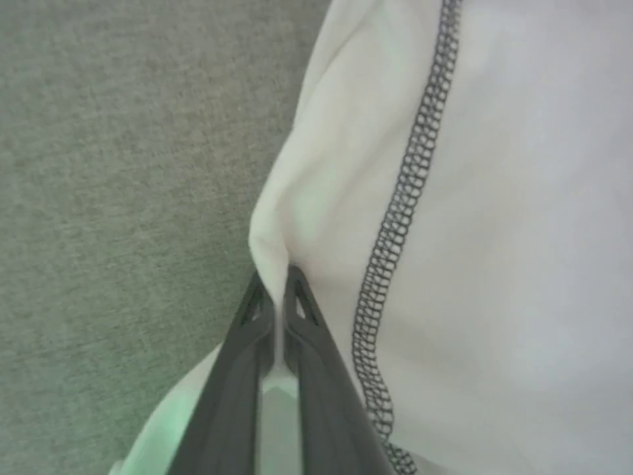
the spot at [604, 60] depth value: 10.6 cm
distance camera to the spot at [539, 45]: 10.4 cm
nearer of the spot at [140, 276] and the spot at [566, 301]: the spot at [140, 276]
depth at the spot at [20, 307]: 8.9 cm
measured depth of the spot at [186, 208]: 9.2 cm
